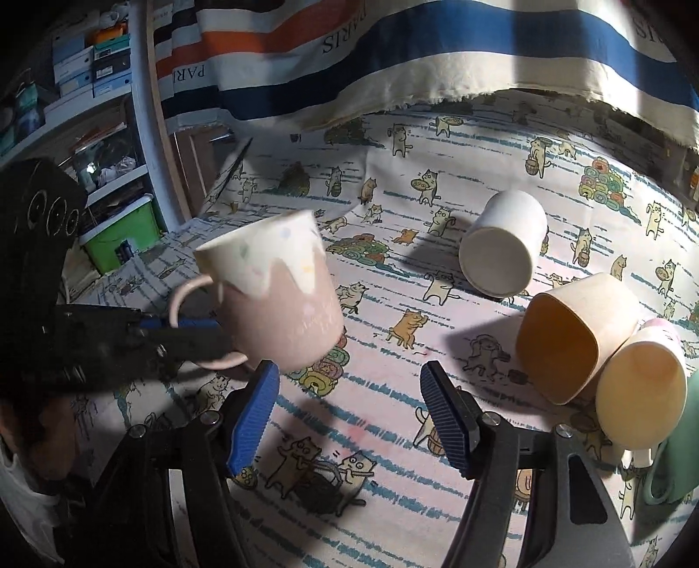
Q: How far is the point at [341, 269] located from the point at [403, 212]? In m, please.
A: It comes to 0.152 m.
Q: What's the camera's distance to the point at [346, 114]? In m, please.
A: About 0.272 m from the camera.
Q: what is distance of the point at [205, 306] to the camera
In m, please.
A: 0.255 m.
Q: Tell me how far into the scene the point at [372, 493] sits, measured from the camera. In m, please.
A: 0.120 m from the camera.
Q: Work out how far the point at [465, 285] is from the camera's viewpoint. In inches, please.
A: The depth is 9.9 in.
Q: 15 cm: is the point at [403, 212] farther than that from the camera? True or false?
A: True
